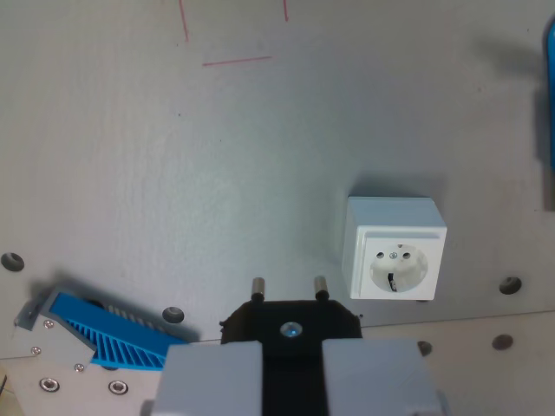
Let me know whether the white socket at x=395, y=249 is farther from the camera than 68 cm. No
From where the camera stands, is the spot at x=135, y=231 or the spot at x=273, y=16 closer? Looks like the spot at x=273, y=16.
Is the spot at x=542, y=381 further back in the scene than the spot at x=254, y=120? Yes
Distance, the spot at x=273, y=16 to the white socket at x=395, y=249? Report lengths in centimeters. The distance is about 17.9 cm.
